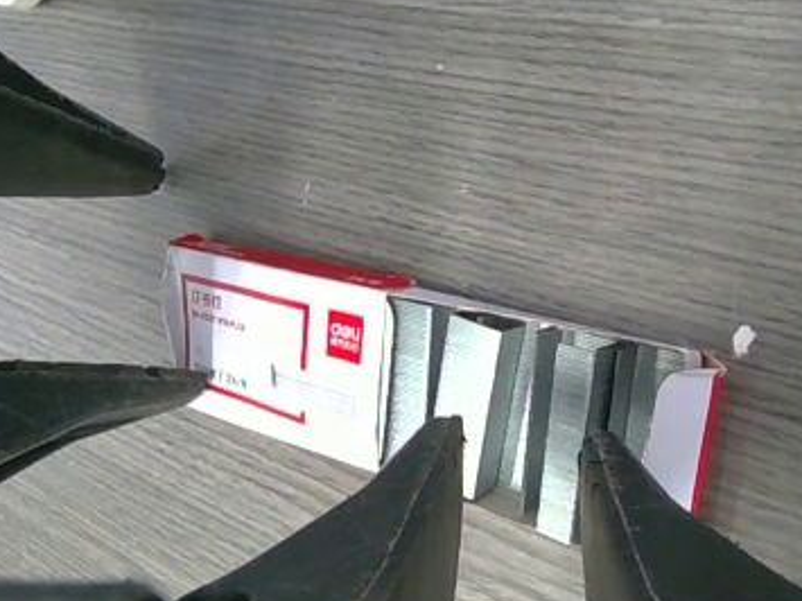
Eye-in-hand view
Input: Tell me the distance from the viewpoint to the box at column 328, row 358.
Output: 182mm, roughly.
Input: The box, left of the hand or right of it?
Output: Left, I think.
